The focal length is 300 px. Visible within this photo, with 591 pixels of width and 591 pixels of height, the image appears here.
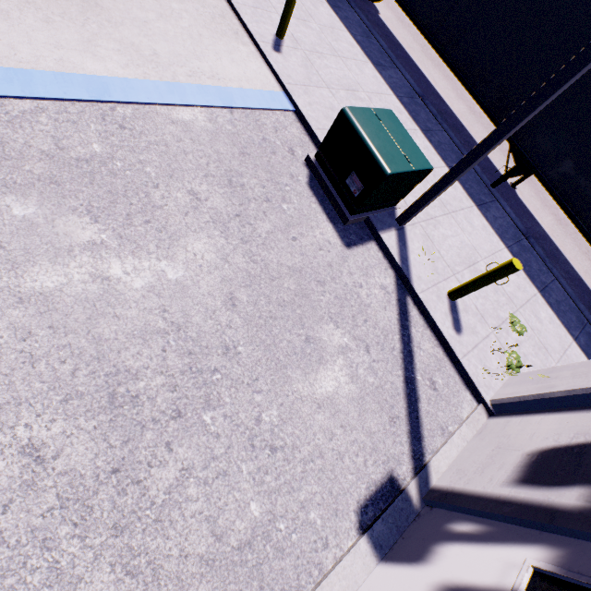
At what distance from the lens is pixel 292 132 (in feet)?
18.8

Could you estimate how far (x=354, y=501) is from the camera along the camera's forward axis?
3352mm

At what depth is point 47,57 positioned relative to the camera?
4059mm

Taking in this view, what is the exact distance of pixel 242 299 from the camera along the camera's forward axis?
12.5 feet

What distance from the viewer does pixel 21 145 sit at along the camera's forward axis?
3463 mm

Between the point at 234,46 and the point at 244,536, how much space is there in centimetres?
808

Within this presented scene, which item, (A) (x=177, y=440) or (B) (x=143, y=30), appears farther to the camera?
(B) (x=143, y=30)

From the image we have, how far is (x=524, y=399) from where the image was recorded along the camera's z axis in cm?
427

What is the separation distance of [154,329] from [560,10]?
9860 mm

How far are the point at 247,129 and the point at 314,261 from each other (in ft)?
8.97

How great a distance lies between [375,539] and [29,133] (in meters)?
6.17

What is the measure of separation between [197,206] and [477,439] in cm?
518

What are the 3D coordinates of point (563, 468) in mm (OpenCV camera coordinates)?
(2686, 1734, 2959)

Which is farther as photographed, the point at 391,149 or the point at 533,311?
the point at 533,311

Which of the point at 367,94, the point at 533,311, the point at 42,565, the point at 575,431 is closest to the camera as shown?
the point at 42,565

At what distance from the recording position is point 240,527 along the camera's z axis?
282 centimetres

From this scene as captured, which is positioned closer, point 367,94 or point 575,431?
point 575,431

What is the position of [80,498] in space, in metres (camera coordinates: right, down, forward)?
(-1.79, 1.69, 2.46)

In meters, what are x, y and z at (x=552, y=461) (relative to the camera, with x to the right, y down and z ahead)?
(2.72, 1.75, 3.12)

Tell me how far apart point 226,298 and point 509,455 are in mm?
3933

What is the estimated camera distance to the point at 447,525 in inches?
124

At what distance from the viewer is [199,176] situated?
14.3ft

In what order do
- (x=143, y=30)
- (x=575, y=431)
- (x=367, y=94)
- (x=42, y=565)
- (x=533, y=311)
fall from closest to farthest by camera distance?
(x=42, y=565) < (x=575, y=431) < (x=143, y=30) < (x=533, y=311) < (x=367, y=94)
